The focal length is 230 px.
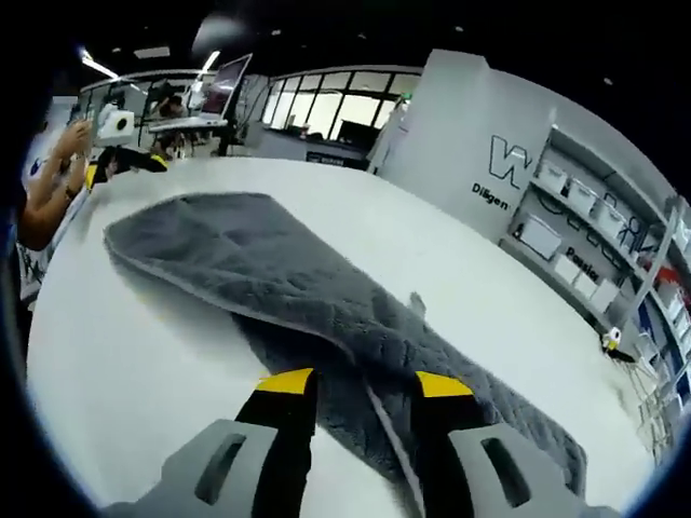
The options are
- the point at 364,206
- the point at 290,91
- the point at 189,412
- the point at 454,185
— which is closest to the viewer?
the point at 189,412

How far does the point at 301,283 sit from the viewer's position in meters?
0.234

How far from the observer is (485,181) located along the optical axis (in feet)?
6.994

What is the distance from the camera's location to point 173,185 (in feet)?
1.124

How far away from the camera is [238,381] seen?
13.1 cm

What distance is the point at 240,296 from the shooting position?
5.17 inches

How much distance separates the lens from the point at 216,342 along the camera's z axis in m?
0.147

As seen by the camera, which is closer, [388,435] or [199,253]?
[388,435]

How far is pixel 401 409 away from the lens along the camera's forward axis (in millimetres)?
142

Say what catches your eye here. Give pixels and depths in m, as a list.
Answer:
- towel [248, 270]: 0.221 m

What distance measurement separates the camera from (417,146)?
2.435 meters

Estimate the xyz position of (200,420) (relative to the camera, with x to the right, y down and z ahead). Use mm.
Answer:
(-99, 96, 94)

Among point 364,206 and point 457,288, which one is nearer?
point 457,288

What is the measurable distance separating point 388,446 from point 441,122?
294.8 cm

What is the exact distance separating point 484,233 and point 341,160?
1.837 m

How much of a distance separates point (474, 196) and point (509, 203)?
0.416 meters

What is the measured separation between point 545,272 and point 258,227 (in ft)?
8.418

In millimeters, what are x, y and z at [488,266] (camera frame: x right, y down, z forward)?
(346, -7, 535)
